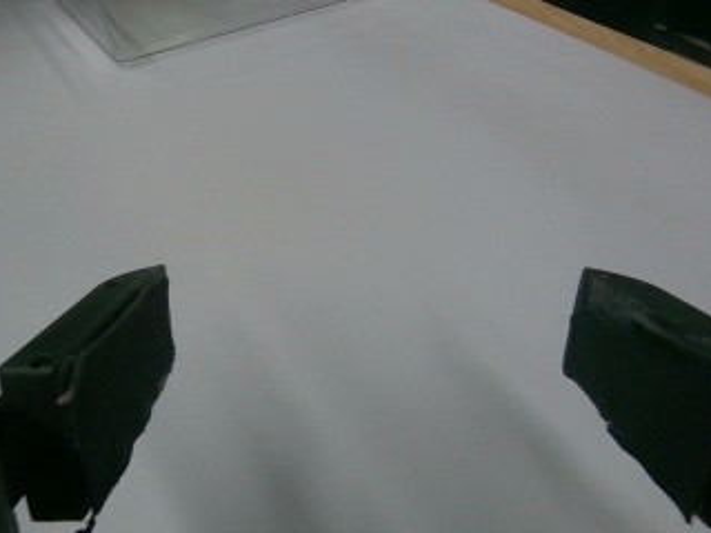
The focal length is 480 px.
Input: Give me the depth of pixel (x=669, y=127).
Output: 33.0 cm
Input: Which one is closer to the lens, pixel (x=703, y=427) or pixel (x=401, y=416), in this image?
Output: Pixel (x=703, y=427)
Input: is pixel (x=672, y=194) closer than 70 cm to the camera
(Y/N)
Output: Y
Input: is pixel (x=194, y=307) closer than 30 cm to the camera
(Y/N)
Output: Y
